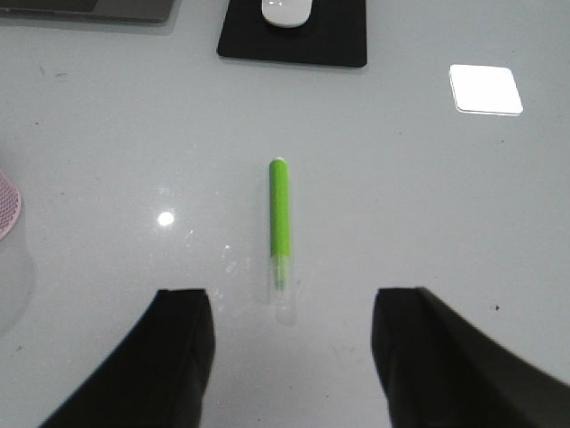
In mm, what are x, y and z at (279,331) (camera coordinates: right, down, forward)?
(-4, 84, 323)

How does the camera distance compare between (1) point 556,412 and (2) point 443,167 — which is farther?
(2) point 443,167

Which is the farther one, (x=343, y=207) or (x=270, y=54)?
(x=270, y=54)

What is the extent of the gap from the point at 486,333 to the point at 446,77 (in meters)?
0.273

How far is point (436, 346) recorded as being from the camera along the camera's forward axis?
0.092 m

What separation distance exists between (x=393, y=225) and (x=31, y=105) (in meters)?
0.359

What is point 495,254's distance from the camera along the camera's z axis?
0.362 m

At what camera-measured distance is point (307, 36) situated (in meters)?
0.496

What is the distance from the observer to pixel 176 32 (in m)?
0.495

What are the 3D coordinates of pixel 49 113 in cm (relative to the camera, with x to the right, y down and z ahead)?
(-22.5, -9.6, 42.5)

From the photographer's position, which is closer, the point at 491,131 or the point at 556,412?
the point at 556,412

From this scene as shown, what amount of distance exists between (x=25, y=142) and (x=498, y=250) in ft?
1.386

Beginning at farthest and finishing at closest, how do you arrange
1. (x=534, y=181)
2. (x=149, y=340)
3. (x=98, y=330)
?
(x=534, y=181) → (x=98, y=330) → (x=149, y=340)

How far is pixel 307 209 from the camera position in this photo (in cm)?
37.8

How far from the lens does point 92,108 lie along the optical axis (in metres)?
0.431

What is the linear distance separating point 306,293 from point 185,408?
261 mm

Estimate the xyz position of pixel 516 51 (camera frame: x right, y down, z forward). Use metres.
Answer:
(0.258, -0.181, 0.496)

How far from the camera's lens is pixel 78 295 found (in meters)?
0.332

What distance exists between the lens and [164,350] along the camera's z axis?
88mm

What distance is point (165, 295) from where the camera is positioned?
4.29 inches

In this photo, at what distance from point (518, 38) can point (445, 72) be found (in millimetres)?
113

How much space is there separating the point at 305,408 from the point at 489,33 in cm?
45.6

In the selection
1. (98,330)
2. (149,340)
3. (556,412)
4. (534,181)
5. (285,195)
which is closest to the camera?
(556,412)
